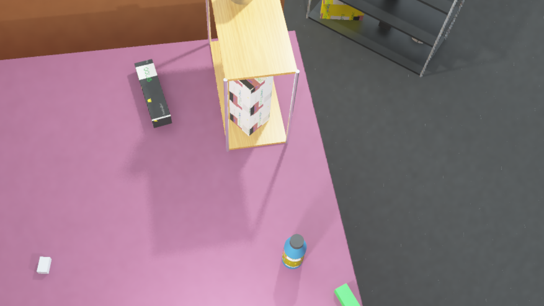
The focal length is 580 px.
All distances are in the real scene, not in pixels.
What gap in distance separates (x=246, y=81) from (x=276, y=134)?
218 millimetres

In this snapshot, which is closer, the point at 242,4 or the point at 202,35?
the point at 242,4

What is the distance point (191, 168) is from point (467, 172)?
1205 millimetres

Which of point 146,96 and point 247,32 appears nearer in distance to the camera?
point 247,32

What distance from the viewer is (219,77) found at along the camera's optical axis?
1.566 m

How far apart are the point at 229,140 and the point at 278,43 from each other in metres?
0.323

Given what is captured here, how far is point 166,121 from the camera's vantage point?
1.478 m

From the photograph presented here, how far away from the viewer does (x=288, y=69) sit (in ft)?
4.015

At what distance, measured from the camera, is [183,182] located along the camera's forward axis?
1.418 m

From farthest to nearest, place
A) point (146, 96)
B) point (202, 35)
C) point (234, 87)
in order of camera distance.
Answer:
point (202, 35)
point (146, 96)
point (234, 87)

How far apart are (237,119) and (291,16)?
118.8 centimetres

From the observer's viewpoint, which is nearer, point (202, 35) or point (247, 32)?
point (247, 32)

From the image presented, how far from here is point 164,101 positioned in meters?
1.484

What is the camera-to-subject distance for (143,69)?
153.0 cm

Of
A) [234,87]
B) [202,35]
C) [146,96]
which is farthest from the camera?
[202,35]

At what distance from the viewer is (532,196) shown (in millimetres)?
2158

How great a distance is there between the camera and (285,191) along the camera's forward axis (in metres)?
1.420

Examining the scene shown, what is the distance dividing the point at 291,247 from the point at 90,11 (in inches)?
38.83

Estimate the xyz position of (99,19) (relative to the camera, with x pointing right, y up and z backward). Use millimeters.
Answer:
(-526, 408, -1765)

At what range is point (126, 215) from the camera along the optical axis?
1.369 metres

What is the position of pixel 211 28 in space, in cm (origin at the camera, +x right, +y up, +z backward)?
(-19.6, 40.6, -188.9)

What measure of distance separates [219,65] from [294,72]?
413 mm

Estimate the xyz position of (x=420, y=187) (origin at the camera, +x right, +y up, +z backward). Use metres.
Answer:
(0.552, -0.128, -2.152)
